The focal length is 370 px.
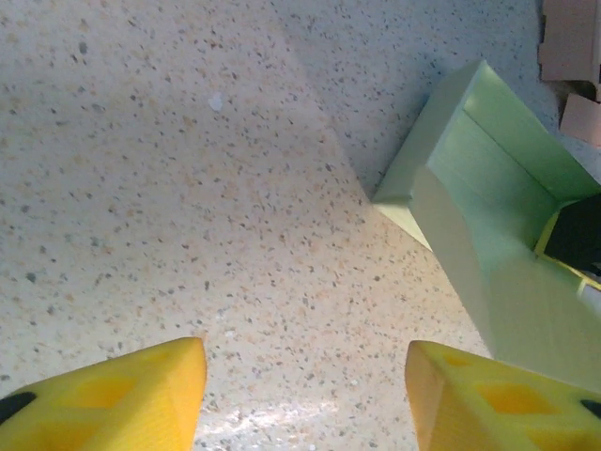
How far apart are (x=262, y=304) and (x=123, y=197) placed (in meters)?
0.086

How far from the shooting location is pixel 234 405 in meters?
0.182

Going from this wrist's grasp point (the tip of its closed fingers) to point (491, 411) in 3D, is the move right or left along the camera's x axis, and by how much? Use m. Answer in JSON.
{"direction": "right", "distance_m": 0.030}

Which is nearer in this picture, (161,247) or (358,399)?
(161,247)

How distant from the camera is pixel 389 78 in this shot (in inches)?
9.67

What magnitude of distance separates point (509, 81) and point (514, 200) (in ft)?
0.356

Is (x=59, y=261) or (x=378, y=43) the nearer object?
(x=59, y=261)

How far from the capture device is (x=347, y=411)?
0.688 ft

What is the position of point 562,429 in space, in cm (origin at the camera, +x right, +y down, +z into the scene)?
(4.1, 3.2, 5.6)

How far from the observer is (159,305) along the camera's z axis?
0.563 feet

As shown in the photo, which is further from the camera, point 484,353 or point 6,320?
point 484,353

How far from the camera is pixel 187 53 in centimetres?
18.8

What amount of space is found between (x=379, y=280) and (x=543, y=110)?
0.233m

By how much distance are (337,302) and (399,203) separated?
0.067 meters

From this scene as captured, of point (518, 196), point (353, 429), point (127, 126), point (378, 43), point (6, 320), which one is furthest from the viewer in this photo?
point (518, 196)

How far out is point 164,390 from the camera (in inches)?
2.69

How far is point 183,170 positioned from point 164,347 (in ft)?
0.382

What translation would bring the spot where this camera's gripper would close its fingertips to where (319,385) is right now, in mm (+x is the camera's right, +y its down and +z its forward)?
(9, 55, 110)

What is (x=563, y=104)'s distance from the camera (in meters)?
0.335

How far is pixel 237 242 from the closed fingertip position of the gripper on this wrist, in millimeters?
106

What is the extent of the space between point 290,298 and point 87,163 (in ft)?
0.390

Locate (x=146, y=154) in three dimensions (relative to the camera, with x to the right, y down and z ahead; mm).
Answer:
(-74, -34, 175)

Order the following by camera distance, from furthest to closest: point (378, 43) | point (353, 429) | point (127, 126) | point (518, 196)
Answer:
point (518, 196), point (378, 43), point (353, 429), point (127, 126)

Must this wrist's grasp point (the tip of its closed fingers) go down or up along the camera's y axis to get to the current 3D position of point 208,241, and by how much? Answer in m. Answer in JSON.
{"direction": "up", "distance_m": 0.026}

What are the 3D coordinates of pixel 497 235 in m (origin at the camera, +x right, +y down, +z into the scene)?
(0.140, 0.007, 0.259)

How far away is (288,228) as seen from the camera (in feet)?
0.669

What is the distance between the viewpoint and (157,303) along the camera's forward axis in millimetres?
171
